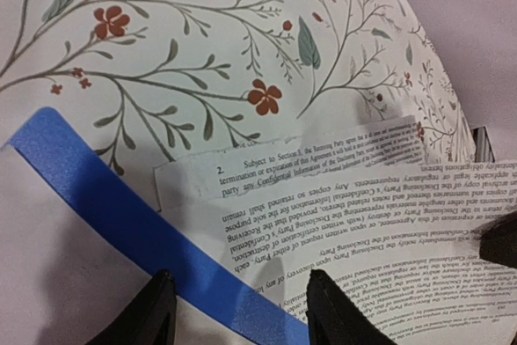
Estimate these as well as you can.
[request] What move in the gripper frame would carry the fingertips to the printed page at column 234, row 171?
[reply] 0.3 centimetres to the left; 2.1 centimetres up; 4.1 centimetres forward.
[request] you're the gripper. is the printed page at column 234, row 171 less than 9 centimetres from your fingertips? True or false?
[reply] True.
